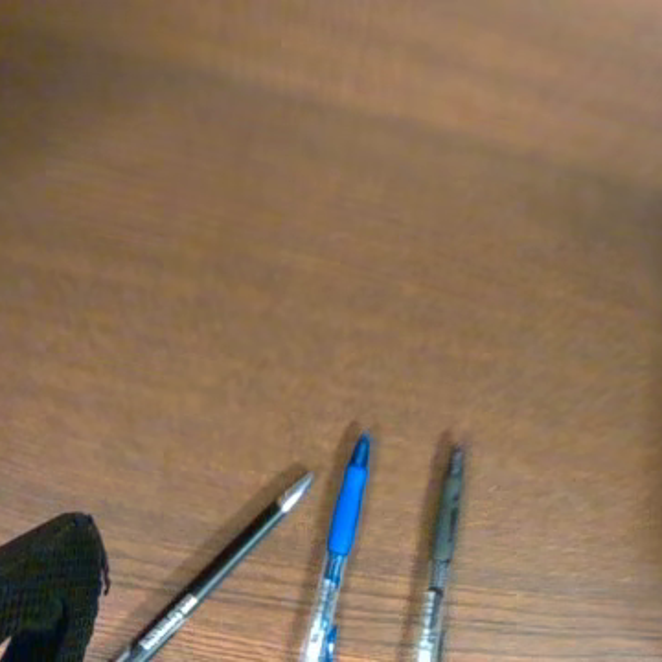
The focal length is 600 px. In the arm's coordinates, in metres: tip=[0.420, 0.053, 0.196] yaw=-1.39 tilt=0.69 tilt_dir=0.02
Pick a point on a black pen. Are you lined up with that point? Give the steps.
Black pen: pixel (249, 536)
Where the gripper would land if lowered vertically: (341, 493)
Offset right in the picture ≈ -0.042 m
Offset up in the picture ≈ -0.020 m
Picture right, in the arm's axes = (cos(yaw), sin(yaw)) = (cos(-1.39), sin(-1.39)) = (0.180, -0.984)
Picture up, in the arm's axes = (-sin(yaw), cos(yaw)) = (0.984, 0.180)
Move = offset right · picture right + offset up · picture up = -0.042 · (0.180, -0.984) + (-0.020) · (0.984, 0.180) = (-0.027, 0.038) m
Target = tip + move = (0.420, 0.053) + (-0.027, 0.038) = (0.393, 0.091) m
Length of the move = √((-0.027)² + 0.038²) = 0.047 m
Lined up (within 0.02 m)? 0.047 ≥ 0.02, so no
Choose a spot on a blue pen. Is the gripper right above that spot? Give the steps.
Blue pen: pixel (339, 543)
Where the gripper would land if lowered vertically: (341, 493)
Offset right in the picture ≈ -0.001 m
Offset up in the picture ≈ -0.022 m
Picture right, in the arm's axes = (cos(yaw), sin(yaw)) = (cos(-1.39), sin(-1.39)) = (0.180, -0.984)
Picture up, in the arm's axes = (-sin(yaw), cos(yaw)) = (0.984, 0.180)
Move = offset right · picture right + offset up · picture up = -0.001 · (0.180, -0.984) + (-0.022) · (0.984, 0.180) = (-0.022, -0.003) m
Target = tip + move = (0.420, 0.053) + (-0.022, -0.003) = (0.398, 0.050) m
Length of the move = √((-0.022)² + (-0.003)²) = 0.022 m
Lined up (within 0.02 m)? 0.022 ≥ 0.02, so no
